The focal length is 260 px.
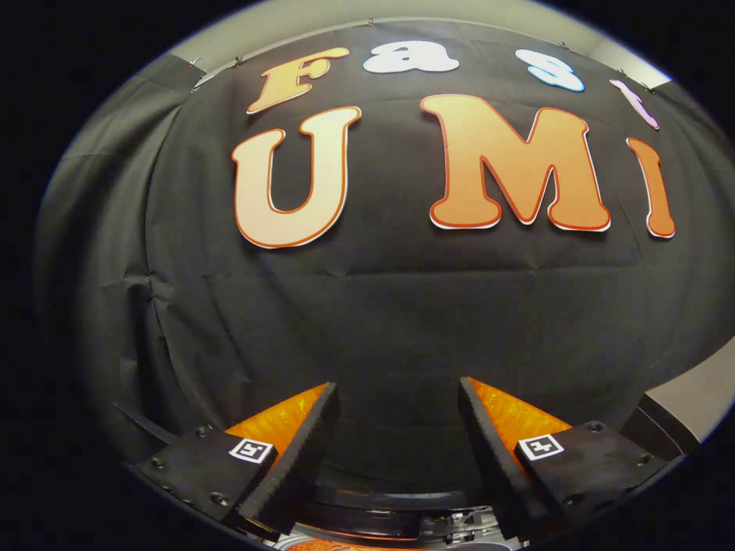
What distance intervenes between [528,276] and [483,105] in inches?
15.75

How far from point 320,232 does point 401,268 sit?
6.53 inches

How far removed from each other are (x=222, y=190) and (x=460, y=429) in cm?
85.3

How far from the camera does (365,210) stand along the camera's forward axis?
1.424ft

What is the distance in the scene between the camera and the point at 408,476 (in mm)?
480

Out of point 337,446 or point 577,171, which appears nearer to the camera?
point 577,171

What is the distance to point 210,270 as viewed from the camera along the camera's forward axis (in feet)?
1.849

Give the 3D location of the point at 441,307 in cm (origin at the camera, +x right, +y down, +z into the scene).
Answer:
(12.6, 6.3, 42.2)

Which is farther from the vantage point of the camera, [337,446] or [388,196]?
[337,446]

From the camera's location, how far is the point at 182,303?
0.537 meters

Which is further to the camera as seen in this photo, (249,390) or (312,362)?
(249,390)

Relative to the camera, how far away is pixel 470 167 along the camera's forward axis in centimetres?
38.0

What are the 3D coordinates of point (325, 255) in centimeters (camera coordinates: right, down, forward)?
(-7.8, -4.3, 46.5)

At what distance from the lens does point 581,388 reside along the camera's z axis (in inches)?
14.21

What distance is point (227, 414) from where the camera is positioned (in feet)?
1.873

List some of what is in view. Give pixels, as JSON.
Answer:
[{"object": "washing machine", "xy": [394, 502]}]

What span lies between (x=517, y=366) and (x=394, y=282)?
30.3 cm

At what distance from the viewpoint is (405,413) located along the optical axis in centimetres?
46.1
